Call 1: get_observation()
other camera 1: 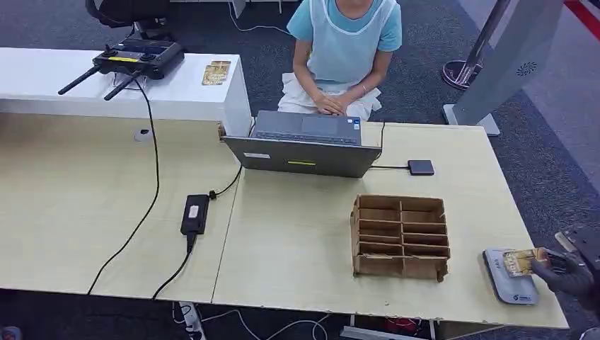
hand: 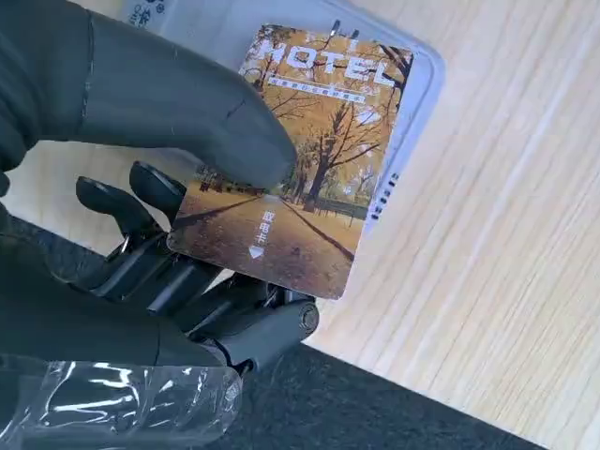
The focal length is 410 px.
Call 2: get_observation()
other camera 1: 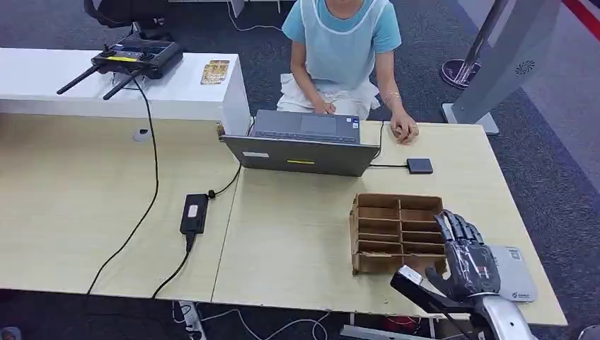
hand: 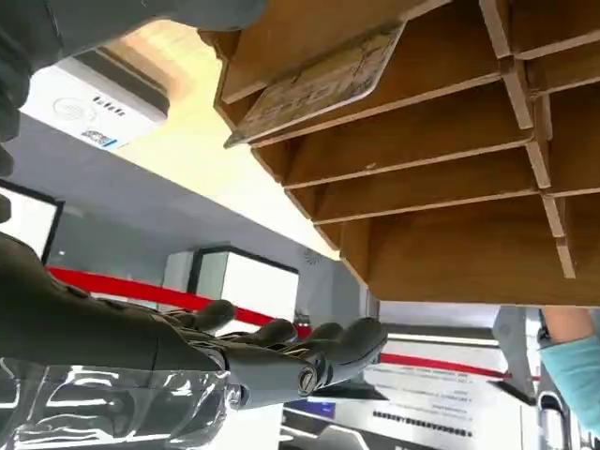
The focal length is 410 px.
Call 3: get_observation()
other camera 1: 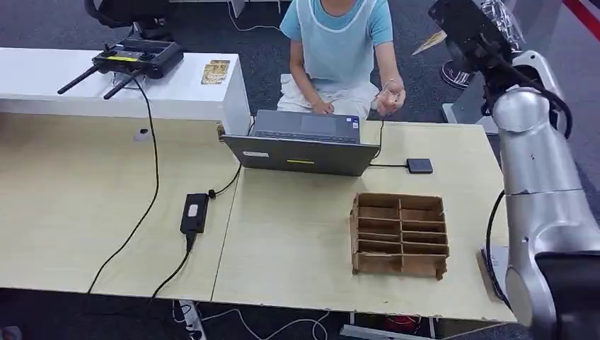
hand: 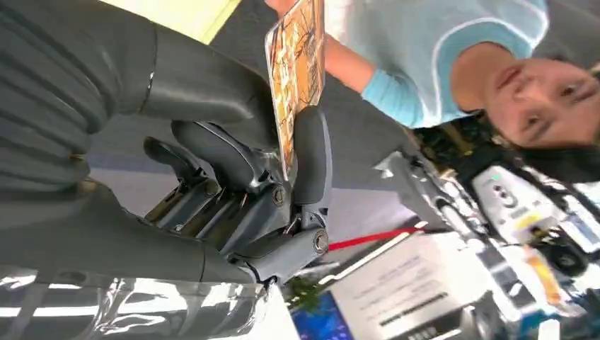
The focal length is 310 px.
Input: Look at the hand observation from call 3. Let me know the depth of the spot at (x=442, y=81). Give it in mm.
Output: 742 millimeters
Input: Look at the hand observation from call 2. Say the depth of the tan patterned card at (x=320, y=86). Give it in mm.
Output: 113 millimeters
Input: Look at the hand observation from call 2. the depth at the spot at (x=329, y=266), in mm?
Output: 1671 millimeters
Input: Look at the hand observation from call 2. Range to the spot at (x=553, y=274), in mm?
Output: 169 millimeters
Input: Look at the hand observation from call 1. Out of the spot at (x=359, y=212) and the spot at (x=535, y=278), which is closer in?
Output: the spot at (x=359, y=212)
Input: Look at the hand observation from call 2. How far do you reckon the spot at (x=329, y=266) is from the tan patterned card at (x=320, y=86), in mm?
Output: 1575 millimeters
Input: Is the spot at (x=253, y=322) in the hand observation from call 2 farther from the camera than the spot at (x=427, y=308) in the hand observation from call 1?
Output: yes
